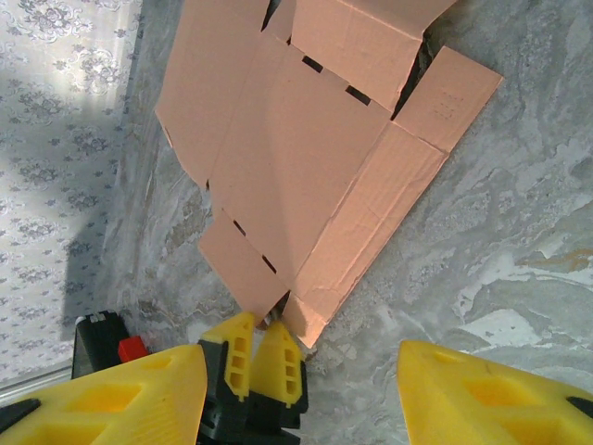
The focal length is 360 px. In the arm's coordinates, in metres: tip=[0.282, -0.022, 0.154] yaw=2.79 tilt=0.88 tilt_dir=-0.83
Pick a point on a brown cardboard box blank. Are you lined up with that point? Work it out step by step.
Brown cardboard box blank: at (296, 139)
Spot straight below the gripper: (496, 272)
Offset right in the image ~ -0.123 m
Offset up in the image ~ 0.080 m
Image right, in the arm's axes = (cos(yaw), sin(yaw)) = (cos(2.79), sin(2.79)) = (-0.939, 0.344)
Image up, in the arm's axes = (-sin(yaw), cos(yaw)) = (-0.344, -0.939)
Move = offset right * image right + offset up * image up = -0.123 * (-0.939, 0.344) + 0.080 * (-0.344, -0.939) = (0.088, -0.117) m
New position = tip + move = (0.282, -0.022) + (0.088, -0.117) = (0.370, -0.139) m
Length of the move = sqrt(0.088**2 + (-0.117)**2) = 0.146 m
Lined up (within 0.02 m)? 0.146 >= 0.02, so no
